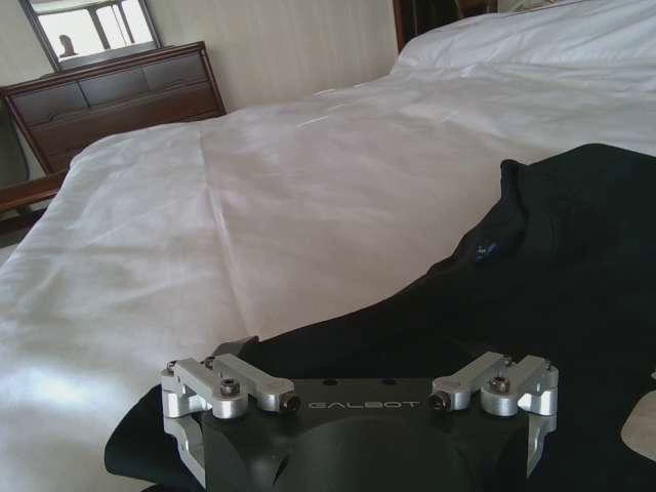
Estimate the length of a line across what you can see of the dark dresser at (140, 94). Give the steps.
True span ≈ 113.1 cm
Opposite edges: (23, 132), (211, 72)
Span in the image = √((211 − 23)² + (132 − 72)²) = 197 px
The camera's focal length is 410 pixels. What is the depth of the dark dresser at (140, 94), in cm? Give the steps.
Distance from the camera = focal length × true span ÷ span in the image = 410 × 113.1 ÷ 197 = 235.4 cm
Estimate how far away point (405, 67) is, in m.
1.490
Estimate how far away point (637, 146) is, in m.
0.434
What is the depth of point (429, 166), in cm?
48.2
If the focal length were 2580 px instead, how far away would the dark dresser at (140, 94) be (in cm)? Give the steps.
Distance from the camera = focal length × true span ÷ span in the image = 2580 × 113.1 ÷ 197 = 1481.2 cm
